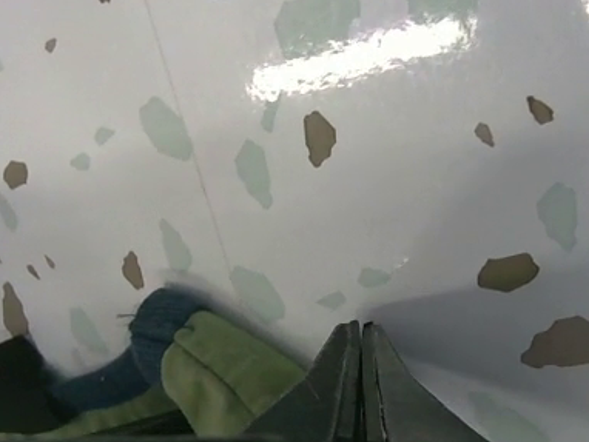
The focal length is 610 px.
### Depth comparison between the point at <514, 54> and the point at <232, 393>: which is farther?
The point at <232, 393>.

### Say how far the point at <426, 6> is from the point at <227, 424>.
Around 11.9 cm.

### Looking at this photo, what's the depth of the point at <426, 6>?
Around 11.9 cm.

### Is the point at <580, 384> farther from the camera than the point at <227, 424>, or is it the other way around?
The point at <227, 424>.

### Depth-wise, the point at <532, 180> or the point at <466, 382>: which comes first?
The point at <532, 180>.

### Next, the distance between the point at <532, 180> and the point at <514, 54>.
Around 2.5 cm.

